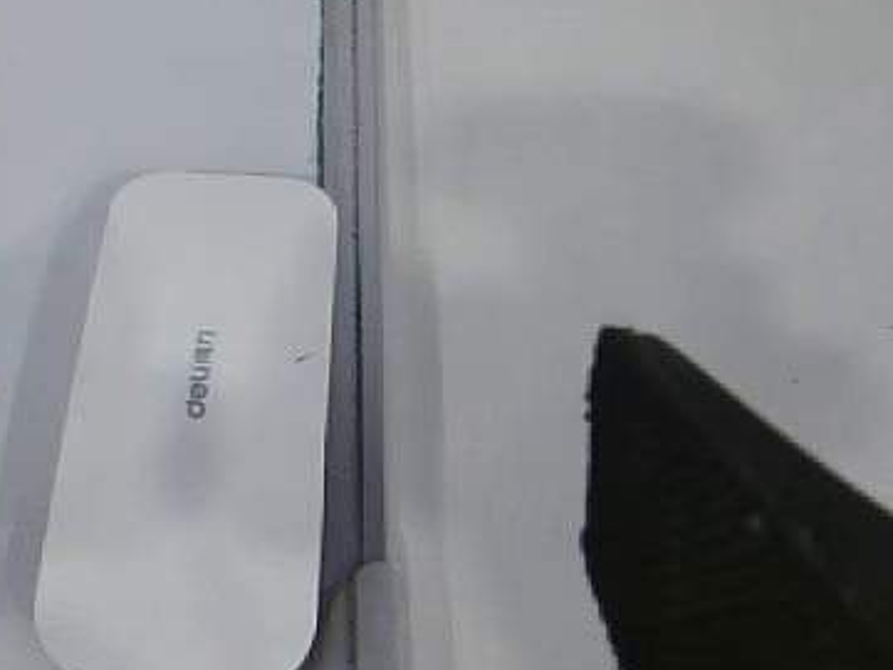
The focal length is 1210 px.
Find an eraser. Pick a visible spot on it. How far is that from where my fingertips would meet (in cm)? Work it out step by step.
Where the fingertips would meet: pixel (278, 414), depth ≈ 12.1 cm
Eraser: pixel (189, 431), depth ≈ 27.8 cm
Ahead = object depth - fingertip depth = 27.8 - 12.1 = 15.7 cm
Right of the fingertips ≈ -2.2 cm
Down from the fingertips ≈ 3.7 cm
Total distance = √(ahead² + right² + down²) = √(15.7² + (-2.2)² + 3.7²) = 16.3 cm
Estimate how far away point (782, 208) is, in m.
0.354
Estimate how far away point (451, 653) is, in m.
0.285
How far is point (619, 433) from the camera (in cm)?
10.9
